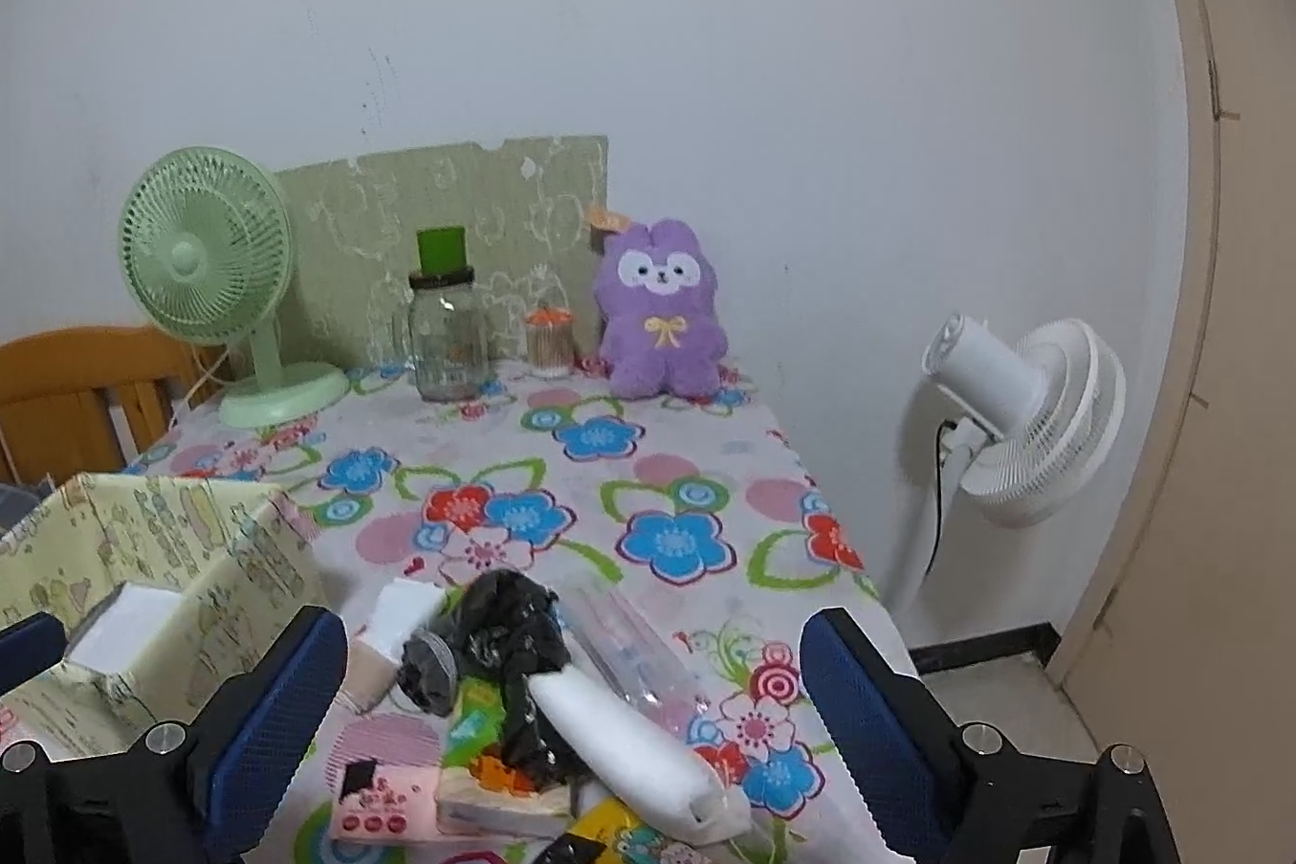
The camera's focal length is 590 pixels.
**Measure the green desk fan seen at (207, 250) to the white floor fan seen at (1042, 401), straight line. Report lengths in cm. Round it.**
Roughly 94 cm.

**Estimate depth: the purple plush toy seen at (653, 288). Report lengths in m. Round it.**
Depth: 0.61 m.

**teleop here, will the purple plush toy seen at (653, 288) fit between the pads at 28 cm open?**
Yes

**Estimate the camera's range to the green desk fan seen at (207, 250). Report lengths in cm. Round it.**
Approximately 48 cm.

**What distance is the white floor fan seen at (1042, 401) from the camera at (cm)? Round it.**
It's roughly 55 cm from the lens.

